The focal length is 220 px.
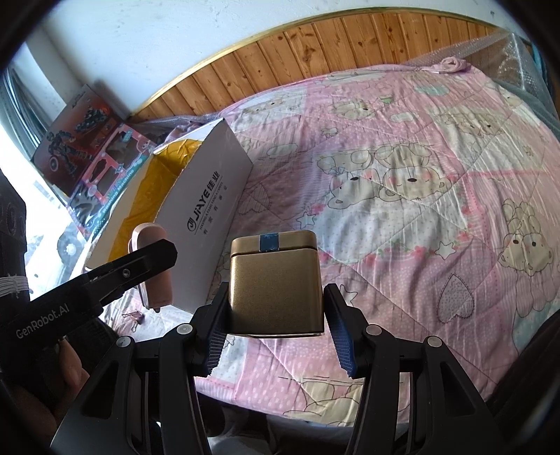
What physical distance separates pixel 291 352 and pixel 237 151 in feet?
1.10

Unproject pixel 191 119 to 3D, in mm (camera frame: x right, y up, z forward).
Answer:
(-354, 463, 753)

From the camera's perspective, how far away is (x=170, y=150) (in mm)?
416

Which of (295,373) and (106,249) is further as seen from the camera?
(106,249)

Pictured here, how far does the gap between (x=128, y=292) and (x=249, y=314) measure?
1.400 ft

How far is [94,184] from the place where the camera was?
26.02 inches

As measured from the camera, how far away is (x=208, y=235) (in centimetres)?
30.0

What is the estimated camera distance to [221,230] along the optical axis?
0.33m

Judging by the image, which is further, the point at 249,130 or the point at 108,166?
the point at 108,166

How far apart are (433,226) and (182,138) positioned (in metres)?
0.46

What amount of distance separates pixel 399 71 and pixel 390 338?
76.4 centimetres

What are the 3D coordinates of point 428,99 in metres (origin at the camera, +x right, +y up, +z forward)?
(0.350, 0.305, 0.335)

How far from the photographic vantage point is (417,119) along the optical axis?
0.32 m

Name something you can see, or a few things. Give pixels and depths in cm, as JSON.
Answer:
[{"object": "gold metal tin", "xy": [275, 284], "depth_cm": 10.0}]

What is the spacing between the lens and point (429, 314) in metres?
0.16

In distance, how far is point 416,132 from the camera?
11.82 inches

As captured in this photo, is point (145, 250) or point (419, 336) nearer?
point (145, 250)

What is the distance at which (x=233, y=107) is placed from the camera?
698 mm
